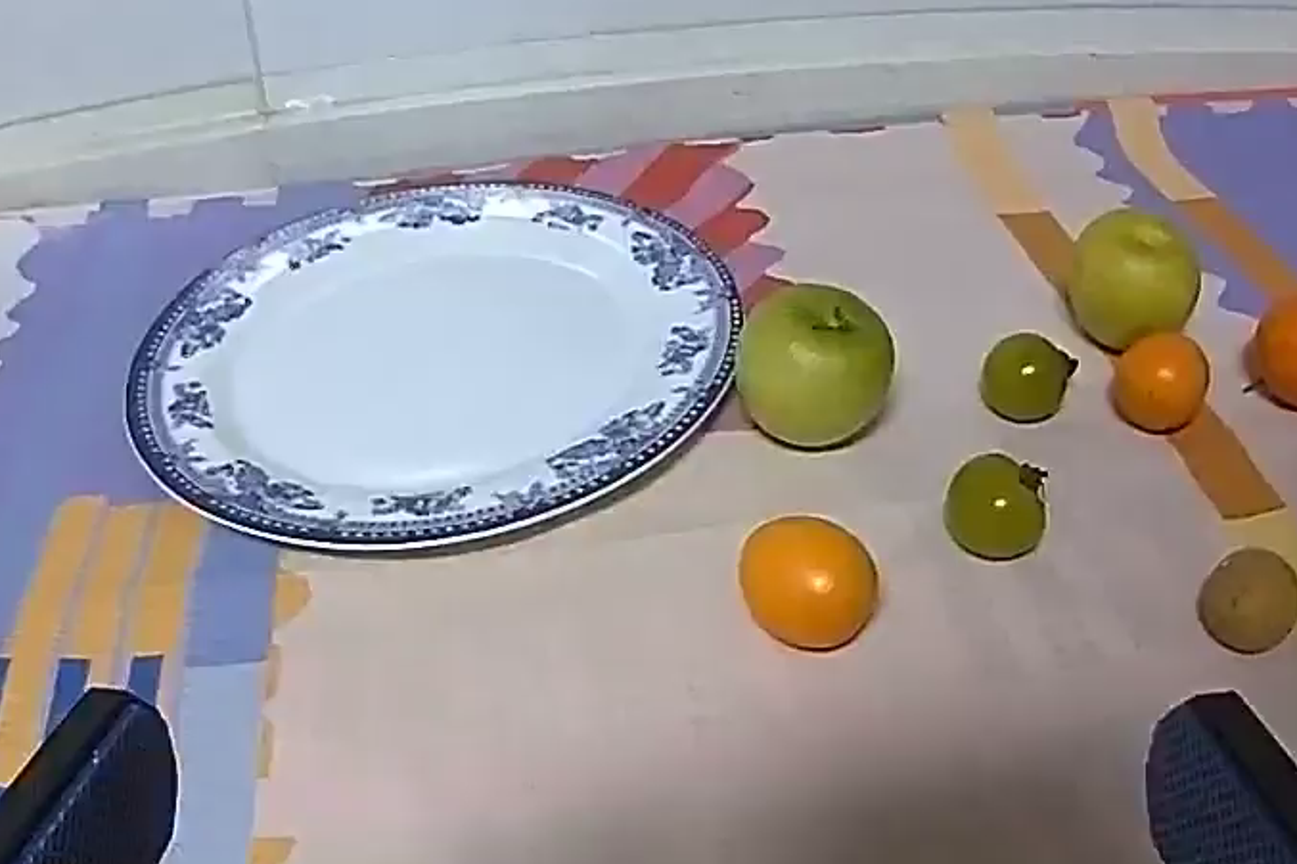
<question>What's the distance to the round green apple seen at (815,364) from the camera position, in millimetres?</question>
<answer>Approximately 341 mm</answer>
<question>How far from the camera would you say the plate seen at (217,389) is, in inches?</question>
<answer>Approximately 15.6 in</answer>
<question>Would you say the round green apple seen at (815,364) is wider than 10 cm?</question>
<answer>Nope</answer>
